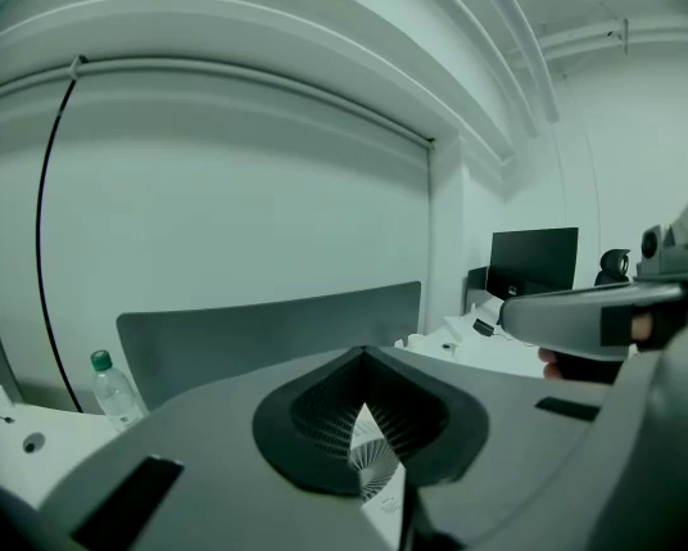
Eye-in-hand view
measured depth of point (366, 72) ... 48.9 centimetres
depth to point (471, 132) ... 88.1 centimetres
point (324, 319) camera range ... 46.0 centimetres
